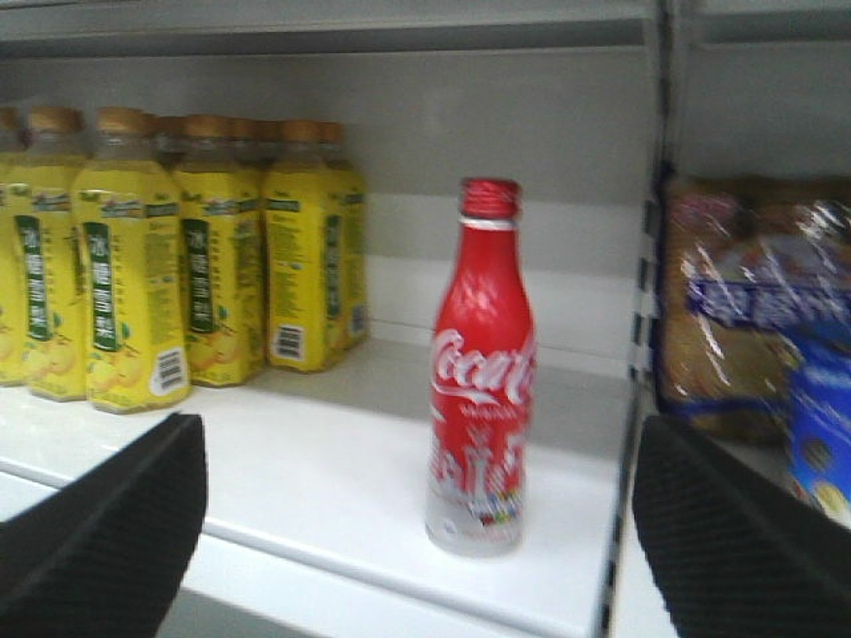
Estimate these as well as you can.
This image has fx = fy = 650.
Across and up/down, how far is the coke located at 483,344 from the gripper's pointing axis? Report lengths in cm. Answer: 2.8 right, 5.9 down
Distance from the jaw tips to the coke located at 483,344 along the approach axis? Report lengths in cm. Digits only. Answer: 17.8
